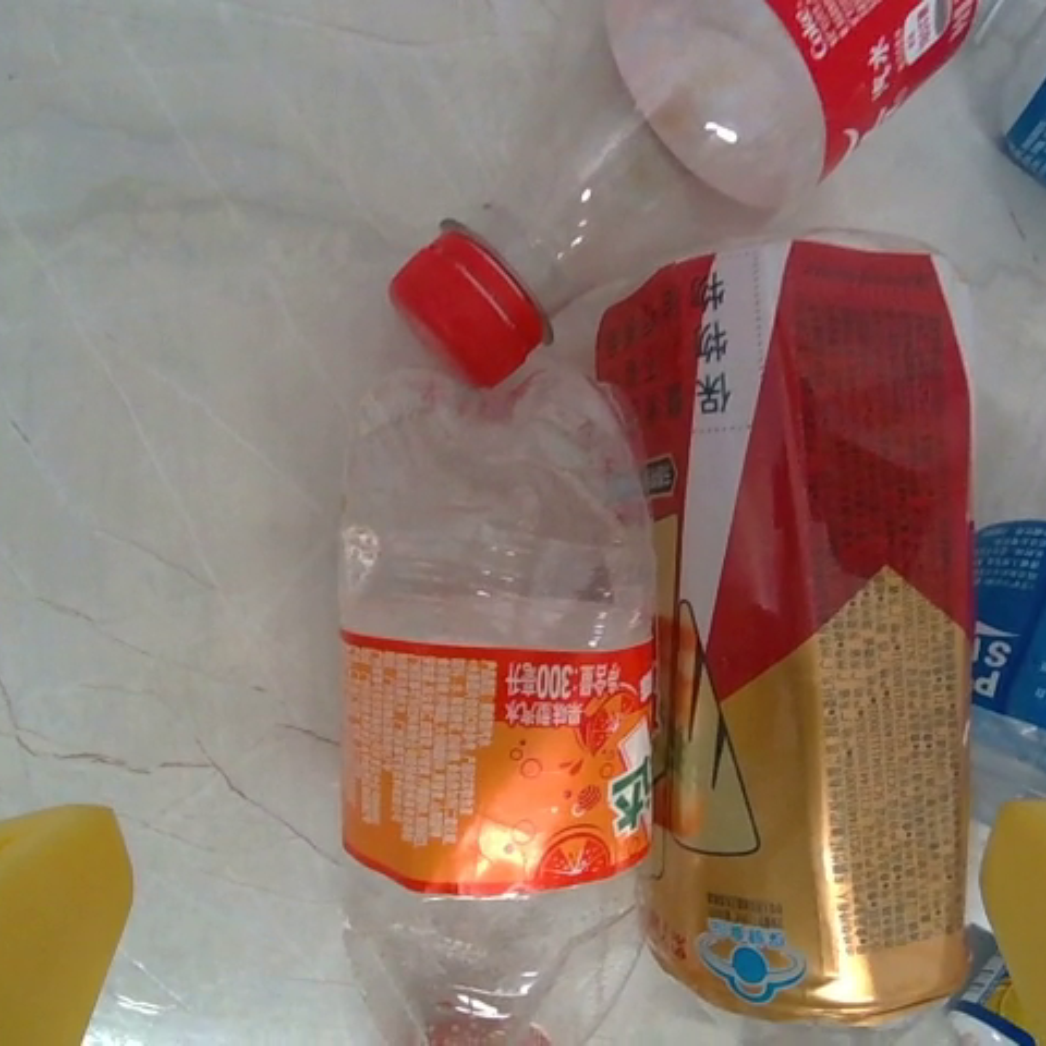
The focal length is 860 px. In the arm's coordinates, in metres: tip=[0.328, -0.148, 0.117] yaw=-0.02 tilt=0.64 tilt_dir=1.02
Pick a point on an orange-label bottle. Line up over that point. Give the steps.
Orange-label bottle: pixel (495, 763)
Going straight down, the gripper lands at: (448, 771)
Gap right in the picture: about 0.008 m
Gap up in the picture: about 0.001 m
Picture right, in the arm's axes = (cos(yaw), sin(yaw)) = (cos(-0.02), sin(-0.02)) = (1.000, -0.020)
Picture up, in the arm's axes = (-sin(yaw), cos(yaw)) = (0.020, 1.000)
Move = gap right * picture right + gap up * picture up = 0.008 * (1.000, -0.020) + 0.001 * (0.020, 1.000) = (0.008, 0.001) m
Target = tip + move = (0.328, -0.148) + (0.008, 0.001) = (0.336, -0.147) m
Distance to move = sqrt(0.008^2 + 0.001^2) = 0.008 m
Lined up already (within 0.02 m)? 0.008 < 0.02, so yes
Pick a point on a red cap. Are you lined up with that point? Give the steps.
Red cap: pixel (467, 301)
Going straight down, the gripper lands at: (448, 771)
Gap right in the picture: about 0.008 m
Gap up in the picture: about 0.084 m
Picture right, in the arm's axes = (cos(yaw), sin(yaw)) = (cos(-0.02), sin(-0.02)) = (1.000, -0.020)
Picture up, in the arm's axes = (-sin(yaw), cos(yaw)) = (0.020, 1.000)
Move = gap right * picture right + gap up * picture up = 0.008 * (1.000, -0.020) + 0.084 * (0.020, 1.000) = (0.010, 0.084) m
Target = tip + move = (0.328, -0.148) + (0.010, 0.084) = (0.338, -0.064) m
Distance to move = sqrt(0.010^2 + 0.084^2) = 0.085 m
Lined up (within 0.02 m)? 0.085 >= 0.02, so no
